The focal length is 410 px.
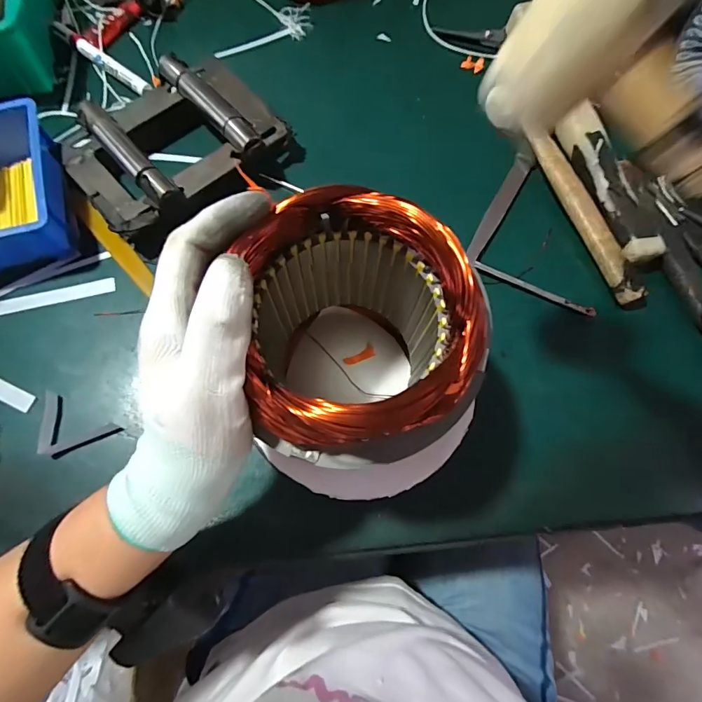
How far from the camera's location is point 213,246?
20.2 cm

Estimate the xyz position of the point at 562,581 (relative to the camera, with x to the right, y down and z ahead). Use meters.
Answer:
(0.535, 0.585, 1.041)

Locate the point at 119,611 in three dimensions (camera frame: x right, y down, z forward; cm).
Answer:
(-12.4, 14.0, 22.1)

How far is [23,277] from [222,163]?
22.2cm

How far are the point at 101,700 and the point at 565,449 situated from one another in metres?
0.638

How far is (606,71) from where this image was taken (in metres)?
0.164

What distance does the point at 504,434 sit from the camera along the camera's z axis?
1.173 feet

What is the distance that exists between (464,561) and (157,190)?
0.539 meters

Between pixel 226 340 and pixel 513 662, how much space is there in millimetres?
507

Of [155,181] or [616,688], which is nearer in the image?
[155,181]

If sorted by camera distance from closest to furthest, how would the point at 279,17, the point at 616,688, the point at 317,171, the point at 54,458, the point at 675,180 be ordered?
the point at 675,180 < the point at 54,458 < the point at 317,171 < the point at 279,17 < the point at 616,688

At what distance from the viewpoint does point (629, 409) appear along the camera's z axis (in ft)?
1.180

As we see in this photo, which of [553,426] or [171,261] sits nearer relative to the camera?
[171,261]

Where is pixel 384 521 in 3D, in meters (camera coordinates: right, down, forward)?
(0.028, 0.138, 0.333)

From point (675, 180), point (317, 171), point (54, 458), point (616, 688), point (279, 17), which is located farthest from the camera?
point (616, 688)

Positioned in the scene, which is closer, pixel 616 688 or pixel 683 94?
pixel 683 94

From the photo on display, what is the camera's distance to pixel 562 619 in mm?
1021

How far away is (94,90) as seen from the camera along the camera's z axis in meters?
0.466

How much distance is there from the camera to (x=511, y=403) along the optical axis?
365mm

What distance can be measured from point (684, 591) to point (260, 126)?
1.428 meters

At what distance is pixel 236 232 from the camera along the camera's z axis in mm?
206

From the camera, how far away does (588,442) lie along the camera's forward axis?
0.357 m

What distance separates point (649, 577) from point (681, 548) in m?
0.124
